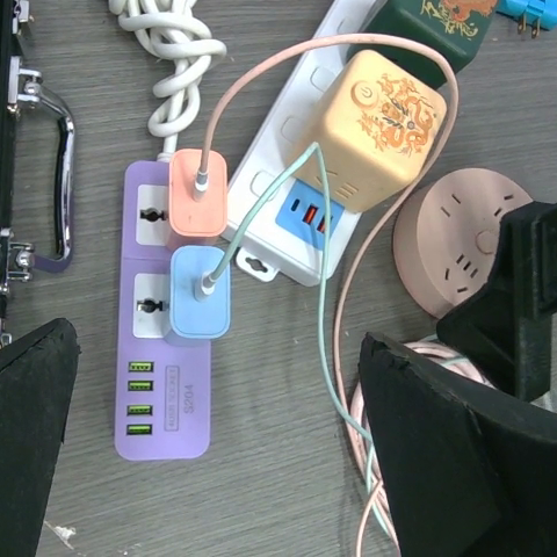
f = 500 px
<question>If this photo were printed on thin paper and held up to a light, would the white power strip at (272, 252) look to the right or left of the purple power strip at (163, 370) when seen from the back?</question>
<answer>left</answer>
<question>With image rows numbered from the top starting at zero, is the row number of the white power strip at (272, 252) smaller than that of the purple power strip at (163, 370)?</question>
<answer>yes</answer>
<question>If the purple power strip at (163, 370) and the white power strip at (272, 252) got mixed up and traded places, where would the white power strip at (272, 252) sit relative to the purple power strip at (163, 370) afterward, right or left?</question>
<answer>left</answer>
